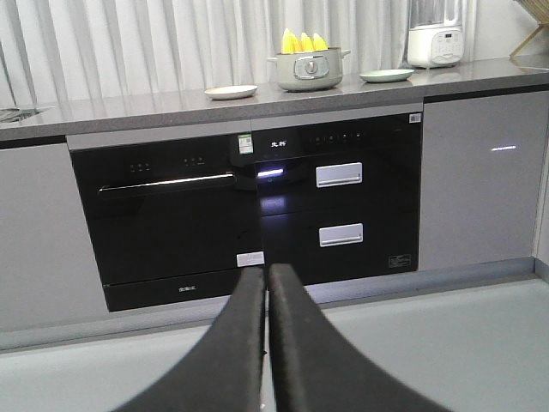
line length the corn located at 304,42 to point 376,154: 0.51 m
lens-to-corn located at 304,42 distance: 1.62 m
real distance point 250,337 to point 115,223: 1.47 m
line length point 424,274 to point 515,356: 0.42 m
